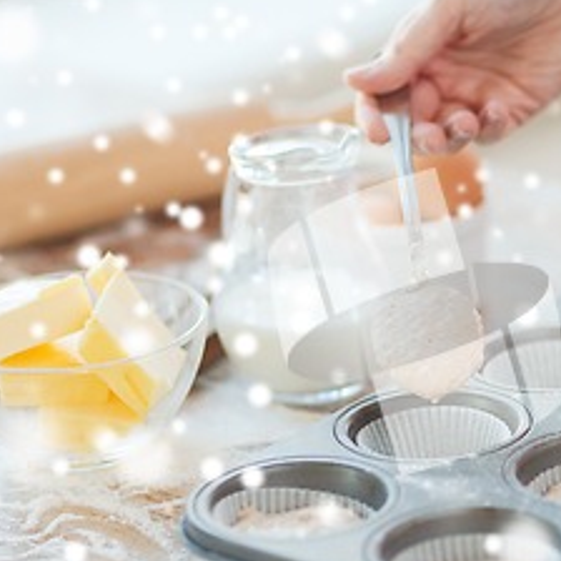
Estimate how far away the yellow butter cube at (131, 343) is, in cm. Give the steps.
Edge pixels: (93, 304), (173, 385)
Actual size ≈ 4.5 cm
Size in pixels = √((173 - 93)² + (385 - 304)²) = 114 px
Focal length ≈ 3100 px
Depth = focal length · actual size / size in pixels = 3100 · 4.5 / 114 = 122.4 cm
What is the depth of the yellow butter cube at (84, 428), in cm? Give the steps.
Edge pixels: (45, 431), (139, 418)
Actual size ≈ 3.7 cm
Size in pixels = √((139 - 45)² + (431 - 418)²) = 95 px
Depth = focal length · actual size / size in pixels = 3100 · 3.7 / 95 = 120.7 cm
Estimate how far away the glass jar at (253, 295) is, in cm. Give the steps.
Edge pixels: (313, 123), (283, 403)
Actual size ≈ 11.8 cm
Size in pixels = √((313 - 283)² + (403 - 123)²) = 282 px
Depth = focal length · actual size / size in pixels = 3100 · 11.8 / 282 = 129.7 cm
